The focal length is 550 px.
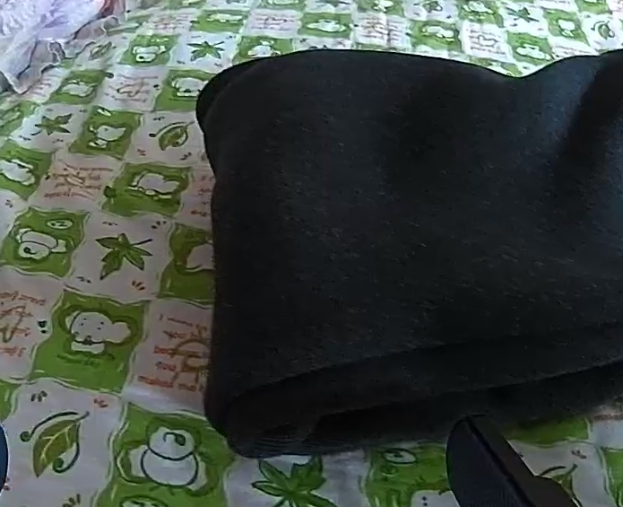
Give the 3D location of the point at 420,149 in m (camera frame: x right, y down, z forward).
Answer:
(0.038, -0.035, 0.184)

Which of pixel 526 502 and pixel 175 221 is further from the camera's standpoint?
pixel 175 221

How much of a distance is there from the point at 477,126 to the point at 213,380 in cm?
12.8

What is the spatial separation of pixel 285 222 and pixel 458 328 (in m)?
0.053

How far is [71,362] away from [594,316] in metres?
0.175

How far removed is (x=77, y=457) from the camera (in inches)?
6.18

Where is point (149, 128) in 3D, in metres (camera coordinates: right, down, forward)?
(-0.092, -0.072, 0.303)

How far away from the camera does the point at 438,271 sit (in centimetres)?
14.1

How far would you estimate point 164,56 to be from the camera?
0.359 metres

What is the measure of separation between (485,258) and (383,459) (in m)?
0.068

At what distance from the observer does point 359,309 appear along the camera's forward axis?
13.0cm

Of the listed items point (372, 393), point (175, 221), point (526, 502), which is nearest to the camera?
point (526, 502)

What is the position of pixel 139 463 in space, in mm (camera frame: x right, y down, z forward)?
(-52, 66, 157)

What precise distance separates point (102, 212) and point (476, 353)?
0.188m

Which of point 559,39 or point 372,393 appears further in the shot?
point 559,39

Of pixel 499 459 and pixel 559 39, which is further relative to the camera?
pixel 559 39

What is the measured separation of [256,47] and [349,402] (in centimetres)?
30.0

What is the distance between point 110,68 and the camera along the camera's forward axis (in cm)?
34.9

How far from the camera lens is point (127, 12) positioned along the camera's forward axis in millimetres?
413

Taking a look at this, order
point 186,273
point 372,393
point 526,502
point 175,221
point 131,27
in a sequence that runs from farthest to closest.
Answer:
point 131,27
point 175,221
point 186,273
point 372,393
point 526,502

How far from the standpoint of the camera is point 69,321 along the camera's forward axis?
0.656ft

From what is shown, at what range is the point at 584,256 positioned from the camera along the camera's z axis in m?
0.156

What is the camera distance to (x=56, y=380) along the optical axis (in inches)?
7.06
